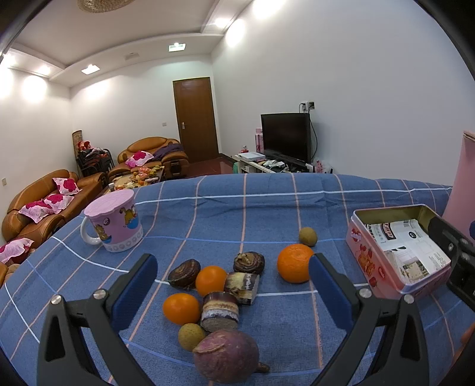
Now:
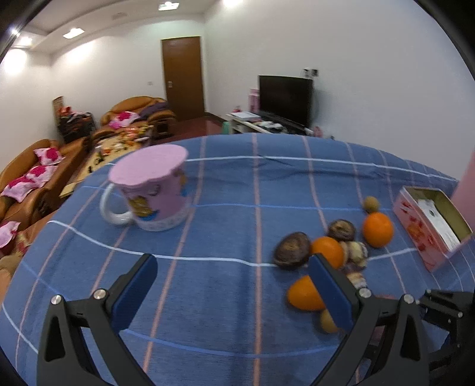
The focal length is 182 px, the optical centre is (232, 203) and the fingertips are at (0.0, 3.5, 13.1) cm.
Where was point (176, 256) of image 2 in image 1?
[116, 268]
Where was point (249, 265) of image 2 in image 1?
[155, 280]
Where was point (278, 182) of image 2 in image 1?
[212, 219]
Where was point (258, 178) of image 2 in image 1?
[196, 216]
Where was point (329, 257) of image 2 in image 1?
[205, 283]
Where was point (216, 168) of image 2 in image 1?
[167, 208]
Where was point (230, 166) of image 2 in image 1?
[177, 206]
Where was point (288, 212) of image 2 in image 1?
[209, 244]
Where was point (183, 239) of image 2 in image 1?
[125, 258]
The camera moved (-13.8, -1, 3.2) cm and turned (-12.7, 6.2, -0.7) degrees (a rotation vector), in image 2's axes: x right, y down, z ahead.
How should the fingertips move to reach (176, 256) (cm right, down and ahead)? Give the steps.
In image 1: (116, 268)
Lens distortion: too large to triangulate
Estimated depth ≈ 18.4 cm
Right of the camera ≈ -6.0 cm
Down from the camera ≈ 5.8 cm
From the fingertips = (right, down, depth) − fingertips = (-6.0, 5.8, 18.4) − (0.0, 3.5, 13.1) = (-6.0, 2.3, 5.3) cm
Between the fingers? no
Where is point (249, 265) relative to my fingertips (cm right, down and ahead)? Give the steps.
In image 1: (155, 280)
Lens distortion: too large to triangulate
Estimated depth ≈ 17.5 cm
Right of the camera ≈ 1.8 cm
Down from the camera ≈ 6.2 cm
From the fingertips = (right, down, depth) − fingertips = (1.8, 6.2, 17.5) − (0.0, 3.5, 13.1) = (1.8, 2.7, 4.4) cm
Between the fingers? no
